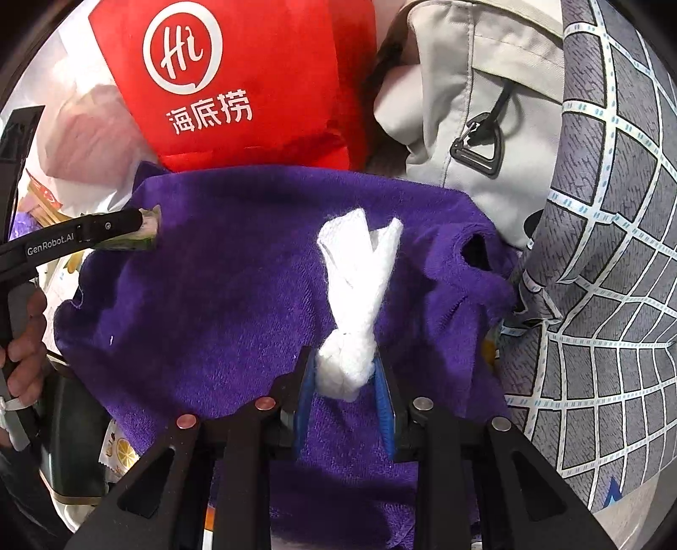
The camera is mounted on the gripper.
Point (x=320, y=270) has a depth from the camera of 17 cm.
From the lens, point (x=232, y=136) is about 17 cm away.
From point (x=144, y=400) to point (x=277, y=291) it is 12 cm.
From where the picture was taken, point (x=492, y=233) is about 12 cm away.
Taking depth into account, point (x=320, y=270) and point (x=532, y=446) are 15 cm apart.
